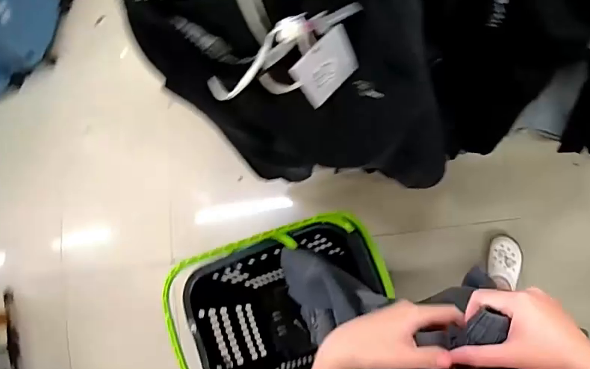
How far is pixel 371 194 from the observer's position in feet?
5.028

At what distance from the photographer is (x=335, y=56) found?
584 millimetres

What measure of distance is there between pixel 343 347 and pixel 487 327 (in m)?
0.125

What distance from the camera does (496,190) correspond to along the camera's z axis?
136.3cm

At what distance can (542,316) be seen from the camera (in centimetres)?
30.4

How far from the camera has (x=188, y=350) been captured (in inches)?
43.57

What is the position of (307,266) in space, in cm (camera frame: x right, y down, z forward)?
(2.3, 16.7, 94.2)

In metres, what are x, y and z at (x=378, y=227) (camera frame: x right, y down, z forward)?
(0.288, 0.150, 1.562)

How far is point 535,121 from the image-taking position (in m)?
1.269

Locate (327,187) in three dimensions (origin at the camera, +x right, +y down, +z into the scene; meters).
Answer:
(0.110, 0.009, 1.551)

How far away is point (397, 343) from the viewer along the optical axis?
0.356 m

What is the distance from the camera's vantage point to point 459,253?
1448mm

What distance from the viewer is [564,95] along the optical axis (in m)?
1.105
